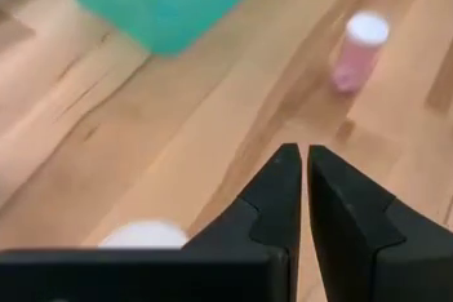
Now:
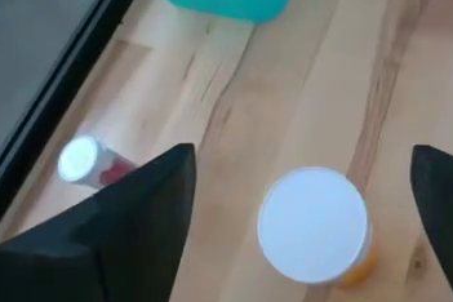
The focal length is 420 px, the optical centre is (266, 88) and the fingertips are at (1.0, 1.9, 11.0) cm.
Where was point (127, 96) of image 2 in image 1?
out of view
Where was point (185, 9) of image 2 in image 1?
[86, 9]
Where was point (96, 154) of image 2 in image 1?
out of view
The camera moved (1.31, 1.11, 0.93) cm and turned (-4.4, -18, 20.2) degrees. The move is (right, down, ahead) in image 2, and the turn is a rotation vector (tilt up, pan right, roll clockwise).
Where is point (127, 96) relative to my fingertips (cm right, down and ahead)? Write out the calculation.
In image 1: out of view, so can't triangulate
Estimated depth: about 31.7 cm
Right of the camera: about -10.6 cm
Down from the camera: about 0.5 cm
From the fingertips = (right, down, depth) - fingertips = (-10.6, 0.5, 31.7) - (1.0, 1.9, 11.0) = (-11.6, -1.4, 20.7) cm
Between the fingers? no
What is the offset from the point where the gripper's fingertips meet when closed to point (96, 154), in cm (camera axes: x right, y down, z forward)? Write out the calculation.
In image 1: out of view, so can't triangulate
Estimated depth: about 22.3 cm
Right of the camera = (x - centre x) * depth / focal length = (96 - 266) * 22.3 / 420 = -9.0 cm
Down from the camera = (y - centre y) * depth / focal length = (154 - 88) * 22.3 / 420 = 3.5 cm
From the fingertips = (right, down, depth) - fingertips = (-9.0, 3.5, 22.3) - (1.0, 1.9, 11.0) = (-10.0, 1.6, 11.3) cm
Between the fingers? no
